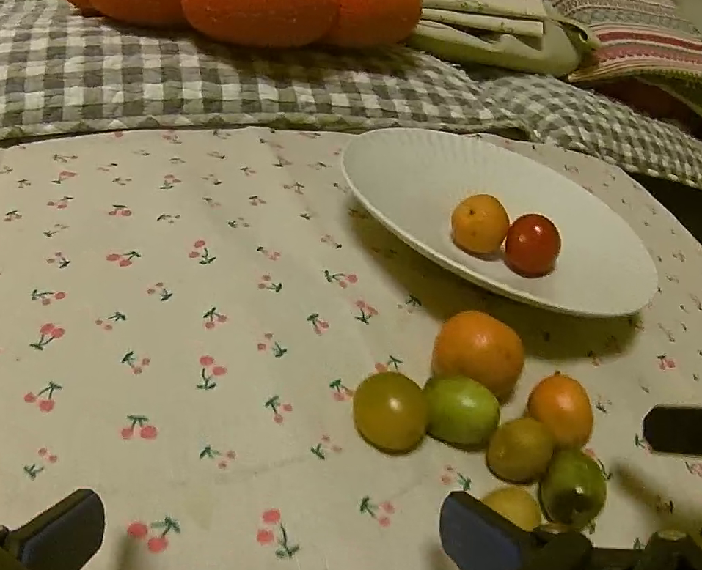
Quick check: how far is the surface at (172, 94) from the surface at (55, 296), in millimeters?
~219mm
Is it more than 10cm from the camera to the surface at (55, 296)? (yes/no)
yes
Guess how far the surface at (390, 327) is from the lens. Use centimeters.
~27.0cm
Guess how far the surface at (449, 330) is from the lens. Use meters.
~0.236m
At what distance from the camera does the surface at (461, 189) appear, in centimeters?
~39.0cm
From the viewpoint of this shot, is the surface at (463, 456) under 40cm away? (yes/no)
yes
